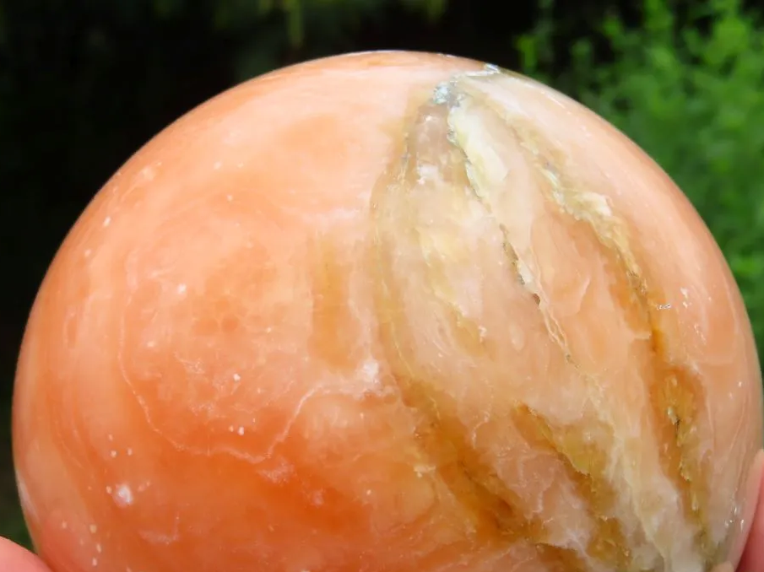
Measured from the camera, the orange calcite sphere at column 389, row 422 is 220mm away.
